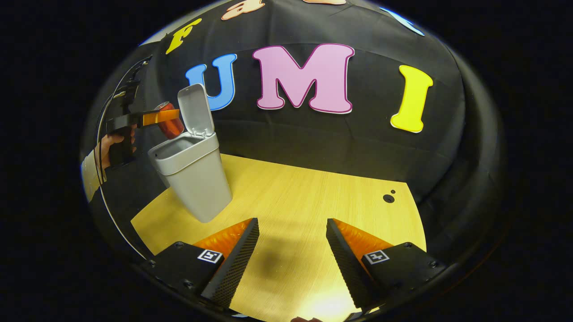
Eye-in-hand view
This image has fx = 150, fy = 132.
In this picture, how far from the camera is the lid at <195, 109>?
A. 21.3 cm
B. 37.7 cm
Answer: B. 37.7 cm
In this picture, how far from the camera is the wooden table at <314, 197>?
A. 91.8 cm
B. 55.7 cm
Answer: B. 55.7 cm
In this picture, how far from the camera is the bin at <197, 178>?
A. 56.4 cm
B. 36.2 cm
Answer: B. 36.2 cm
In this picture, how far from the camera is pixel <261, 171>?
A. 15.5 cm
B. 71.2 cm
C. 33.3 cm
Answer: B. 71.2 cm
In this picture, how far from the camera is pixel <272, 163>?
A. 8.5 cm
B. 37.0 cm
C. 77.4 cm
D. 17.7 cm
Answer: C. 77.4 cm
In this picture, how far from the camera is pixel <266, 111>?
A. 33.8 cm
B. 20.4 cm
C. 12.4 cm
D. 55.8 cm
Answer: D. 55.8 cm
